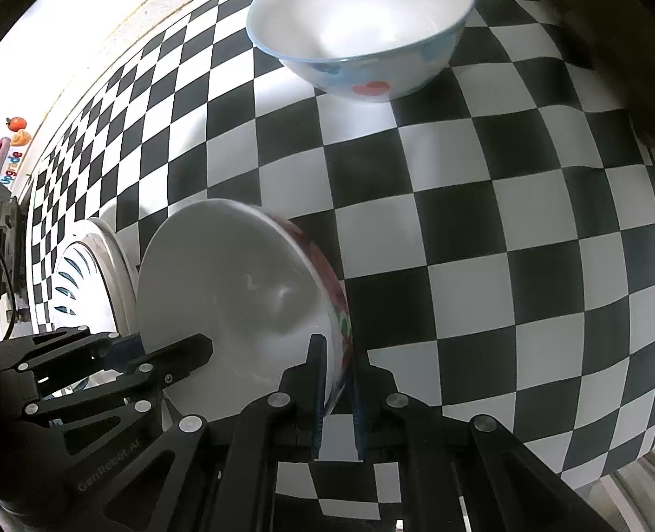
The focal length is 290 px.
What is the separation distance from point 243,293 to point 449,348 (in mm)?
116

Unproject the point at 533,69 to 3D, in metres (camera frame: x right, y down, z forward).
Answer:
(0.128, -0.126, 0.113)

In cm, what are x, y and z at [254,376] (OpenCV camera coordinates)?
(-4.3, 6.4, 15.4)

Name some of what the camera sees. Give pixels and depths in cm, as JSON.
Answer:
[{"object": "flowered bowl", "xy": [361, 25], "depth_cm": 15.0}]

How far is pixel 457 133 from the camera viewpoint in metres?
0.13

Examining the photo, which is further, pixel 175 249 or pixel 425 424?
pixel 175 249

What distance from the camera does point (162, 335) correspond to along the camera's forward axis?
14.3 cm

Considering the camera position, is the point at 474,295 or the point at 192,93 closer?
the point at 474,295

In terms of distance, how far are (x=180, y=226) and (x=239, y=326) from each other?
0.07 metres

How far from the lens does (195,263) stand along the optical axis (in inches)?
5.87

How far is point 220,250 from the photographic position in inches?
5.93

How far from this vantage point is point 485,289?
129mm

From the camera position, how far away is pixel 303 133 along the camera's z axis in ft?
0.52

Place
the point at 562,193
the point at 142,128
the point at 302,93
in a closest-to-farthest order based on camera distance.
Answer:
1. the point at 562,193
2. the point at 302,93
3. the point at 142,128

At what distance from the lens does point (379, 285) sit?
146 millimetres

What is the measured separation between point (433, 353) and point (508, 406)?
0.194 ft

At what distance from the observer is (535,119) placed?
0.12m

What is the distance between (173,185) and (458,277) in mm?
205
